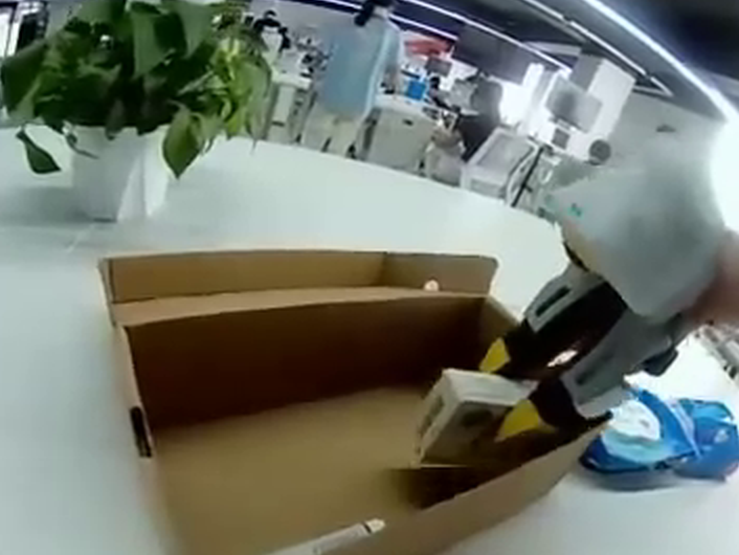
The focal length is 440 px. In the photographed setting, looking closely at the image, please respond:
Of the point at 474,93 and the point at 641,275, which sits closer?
the point at 641,275

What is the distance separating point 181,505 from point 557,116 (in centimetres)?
382.1

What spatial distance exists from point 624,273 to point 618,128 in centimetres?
613.4

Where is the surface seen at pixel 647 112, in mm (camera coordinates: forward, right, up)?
(4718, 3505, 2410)

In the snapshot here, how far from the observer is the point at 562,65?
17.282ft

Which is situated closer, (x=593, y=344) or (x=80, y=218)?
(x=593, y=344)

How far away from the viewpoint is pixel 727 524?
0.31m

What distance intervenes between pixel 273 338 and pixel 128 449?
0.12m

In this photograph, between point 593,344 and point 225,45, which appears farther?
point 225,45

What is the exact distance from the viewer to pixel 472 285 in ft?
1.30

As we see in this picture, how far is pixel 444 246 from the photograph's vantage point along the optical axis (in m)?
0.72

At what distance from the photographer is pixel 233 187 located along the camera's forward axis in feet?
2.29

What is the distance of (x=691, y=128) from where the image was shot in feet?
13.70

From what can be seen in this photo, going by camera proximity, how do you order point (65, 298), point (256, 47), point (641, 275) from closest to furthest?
point (641, 275), point (65, 298), point (256, 47)

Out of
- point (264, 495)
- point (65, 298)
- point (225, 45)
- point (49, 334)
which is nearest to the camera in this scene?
point (264, 495)

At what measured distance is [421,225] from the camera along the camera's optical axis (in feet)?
2.56

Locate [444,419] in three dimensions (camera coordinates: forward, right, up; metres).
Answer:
(0.245, 0.044, -0.083)

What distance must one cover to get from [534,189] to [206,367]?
3.41 meters

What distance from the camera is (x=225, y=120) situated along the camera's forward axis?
1.668 feet

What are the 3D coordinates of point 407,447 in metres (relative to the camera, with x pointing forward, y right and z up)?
(0.311, 0.027, -0.126)

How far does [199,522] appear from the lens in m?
0.21

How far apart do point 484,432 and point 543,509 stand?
0.360ft

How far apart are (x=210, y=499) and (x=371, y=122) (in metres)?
3.01
